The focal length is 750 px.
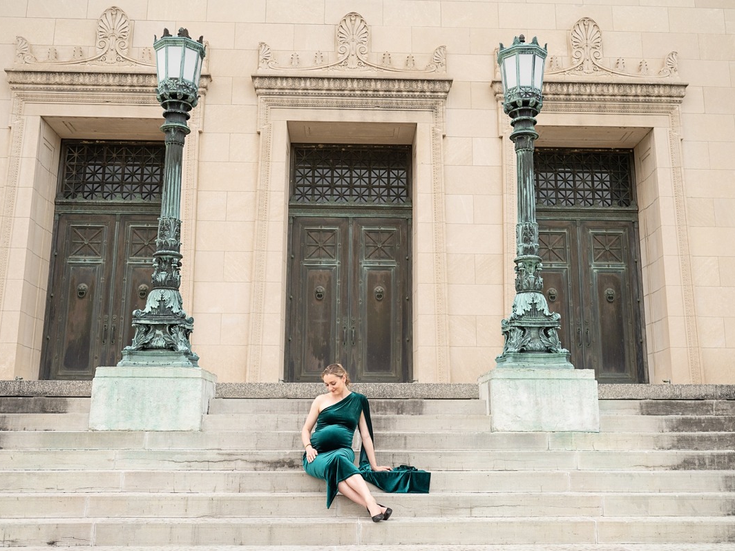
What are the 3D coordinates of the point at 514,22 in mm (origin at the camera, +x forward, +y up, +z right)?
(14399, 4877, 2827)

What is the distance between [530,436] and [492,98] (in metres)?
7.79

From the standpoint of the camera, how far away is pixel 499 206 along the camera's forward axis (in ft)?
45.0

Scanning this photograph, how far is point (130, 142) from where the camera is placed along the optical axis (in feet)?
48.7

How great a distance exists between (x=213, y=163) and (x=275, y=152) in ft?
3.84

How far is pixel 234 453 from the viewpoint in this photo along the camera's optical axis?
780cm

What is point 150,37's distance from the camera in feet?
45.8

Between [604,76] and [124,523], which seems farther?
[604,76]

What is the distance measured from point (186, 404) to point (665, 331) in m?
8.99

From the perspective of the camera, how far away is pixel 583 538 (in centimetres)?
678

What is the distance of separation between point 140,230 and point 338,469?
29.9 ft

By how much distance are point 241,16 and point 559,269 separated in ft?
25.7

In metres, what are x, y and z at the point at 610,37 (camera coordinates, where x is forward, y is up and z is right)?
(14.43, 4.59, 4.68)

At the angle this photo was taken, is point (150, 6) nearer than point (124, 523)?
No

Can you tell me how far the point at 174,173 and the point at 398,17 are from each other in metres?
7.03

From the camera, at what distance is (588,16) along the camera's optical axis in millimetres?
14482

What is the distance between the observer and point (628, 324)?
47.4ft

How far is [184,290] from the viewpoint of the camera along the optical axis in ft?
42.8

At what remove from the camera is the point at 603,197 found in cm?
1506

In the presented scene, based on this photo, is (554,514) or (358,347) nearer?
(554,514)

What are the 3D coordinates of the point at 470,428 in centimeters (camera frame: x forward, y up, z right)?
(865, -177, 120)
